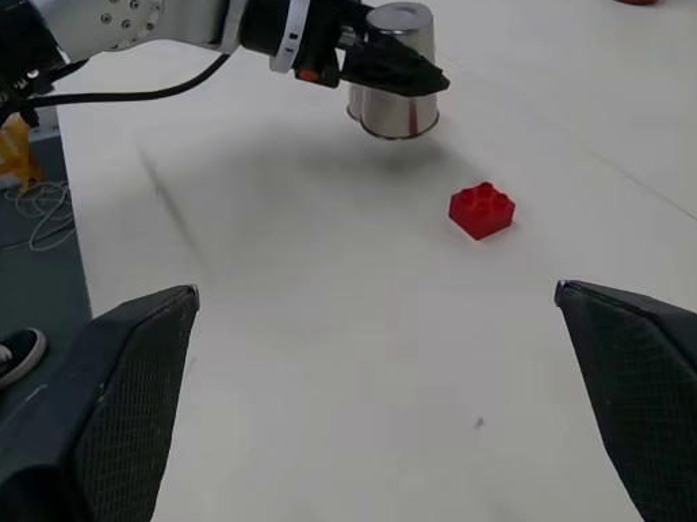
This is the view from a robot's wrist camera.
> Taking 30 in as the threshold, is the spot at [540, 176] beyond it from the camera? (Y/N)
N
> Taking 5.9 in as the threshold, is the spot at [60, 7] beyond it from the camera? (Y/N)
Y
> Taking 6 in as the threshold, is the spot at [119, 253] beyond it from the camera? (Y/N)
Y
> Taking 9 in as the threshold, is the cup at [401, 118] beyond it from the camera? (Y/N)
Y
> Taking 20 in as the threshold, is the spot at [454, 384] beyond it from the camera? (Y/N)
N
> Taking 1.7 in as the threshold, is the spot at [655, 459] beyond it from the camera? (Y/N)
Y
